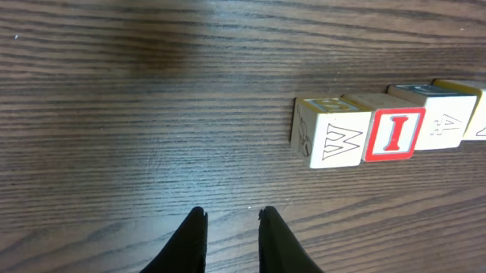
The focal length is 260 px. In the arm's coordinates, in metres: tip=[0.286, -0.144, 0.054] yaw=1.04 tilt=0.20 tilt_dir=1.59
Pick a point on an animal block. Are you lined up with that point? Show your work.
Animal block: at (331, 120)
Spot straight below the gripper: (210, 148)
Error right in the picture ≈ 0.056 m
Error up in the picture ≈ 0.026 m
Picture right, in the arm's axes = (cos(yaw), sin(yaw)) = (cos(1.04), sin(1.04)) = (0.506, 0.862)
Picture up, in the arm's axes = (-sin(yaw), cos(yaw)) = (-0.862, 0.506)
Move = error right × picture right + error up × picture up = 0.056 × (0.506, 0.862) + 0.026 × (-0.862, 0.506) = (0.006, 0.061) m
Goal = tip + move = (0.286, -0.144) + (0.006, 0.061) = (0.292, -0.083) m
Length of the move = √(0.006² + 0.061²) = 0.061 m
Lined up (within 0.02 m)? 0.061 ≥ 0.02, so no
